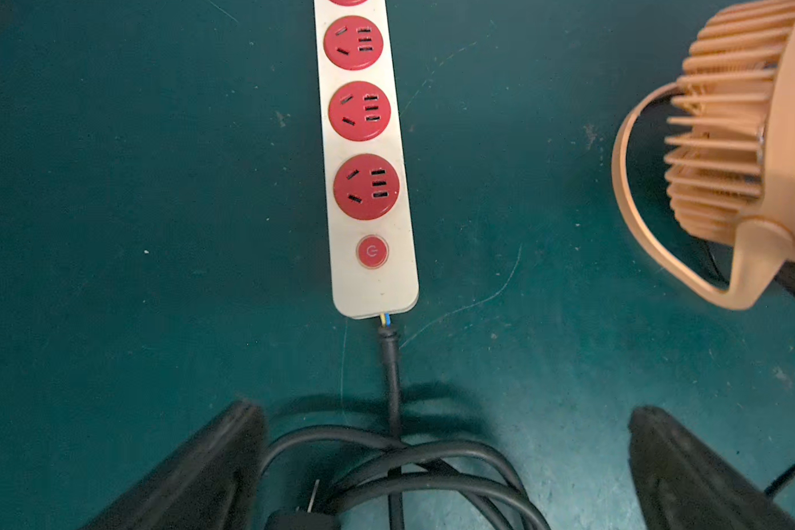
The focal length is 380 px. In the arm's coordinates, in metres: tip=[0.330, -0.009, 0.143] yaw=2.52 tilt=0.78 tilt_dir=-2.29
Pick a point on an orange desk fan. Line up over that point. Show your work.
Orange desk fan: at (783, 125)
Going straight down, the gripper lands at: (427, 375)
Offset right in the image ~ 0.141 m
Offset up in the image ~ 0.096 m
Image right, in the arm's axes = (cos(yaw), sin(yaw)) = (cos(2.52), sin(2.52)) = (-0.813, 0.582)
Image up, in the arm's axes = (-sin(yaw), cos(yaw)) = (-0.582, -0.813)
Move = offset right * image right + offset up * image up = 0.141 * (-0.813, 0.582) + 0.096 * (-0.582, -0.813) = (-0.171, 0.004) m
New position = tip + move = (0.330, -0.009) + (-0.171, 0.004) = (0.159, -0.005) m
Distance to move = sqrt((-0.171)**2 + 0.004**2) = 0.171 m
Lined up before the move (within 0.02 m)? 0.171 >= 0.02, so no
